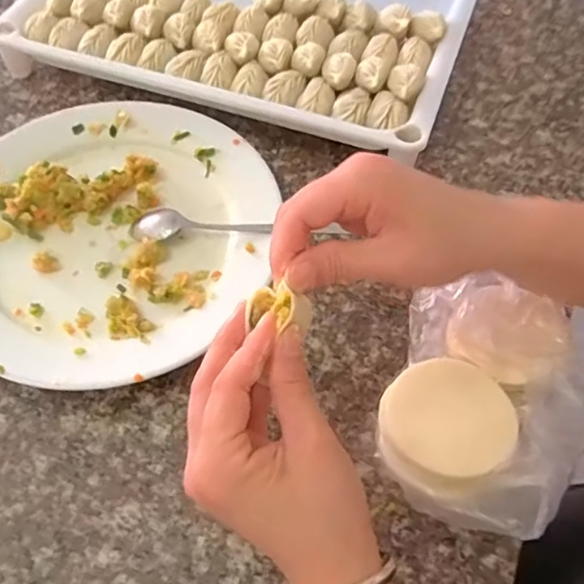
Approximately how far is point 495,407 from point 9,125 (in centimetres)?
44.6

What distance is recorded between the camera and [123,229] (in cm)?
42.1

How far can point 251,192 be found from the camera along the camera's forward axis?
17.11 inches

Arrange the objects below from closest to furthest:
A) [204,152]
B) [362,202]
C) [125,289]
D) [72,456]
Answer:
[362,202], [72,456], [125,289], [204,152]

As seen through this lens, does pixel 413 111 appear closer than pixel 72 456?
No

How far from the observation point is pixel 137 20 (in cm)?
49.6

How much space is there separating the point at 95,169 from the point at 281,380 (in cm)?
28.3

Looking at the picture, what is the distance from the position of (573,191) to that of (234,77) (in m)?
0.29

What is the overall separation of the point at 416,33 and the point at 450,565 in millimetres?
415

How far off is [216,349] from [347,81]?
28.9cm

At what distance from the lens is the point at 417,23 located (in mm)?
506

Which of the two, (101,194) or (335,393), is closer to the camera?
(335,393)

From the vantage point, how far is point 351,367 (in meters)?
0.38

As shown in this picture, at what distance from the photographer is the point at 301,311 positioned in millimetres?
276

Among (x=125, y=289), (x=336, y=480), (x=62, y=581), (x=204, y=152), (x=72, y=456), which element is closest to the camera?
(x=336, y=480)

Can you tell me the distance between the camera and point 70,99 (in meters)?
0.51

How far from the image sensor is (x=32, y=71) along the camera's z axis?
0.53 metres

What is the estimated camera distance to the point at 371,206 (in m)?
0.27

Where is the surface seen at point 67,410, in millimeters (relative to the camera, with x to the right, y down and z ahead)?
(-143, 76, 363)

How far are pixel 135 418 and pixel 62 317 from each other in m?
0.09

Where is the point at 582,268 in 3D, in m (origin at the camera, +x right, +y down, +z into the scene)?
(0.154, -0.012, 0.319)

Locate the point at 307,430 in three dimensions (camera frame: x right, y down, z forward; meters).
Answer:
(0.006, 0.061, 0.254)

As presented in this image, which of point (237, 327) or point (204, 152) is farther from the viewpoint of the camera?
point (204, 152)
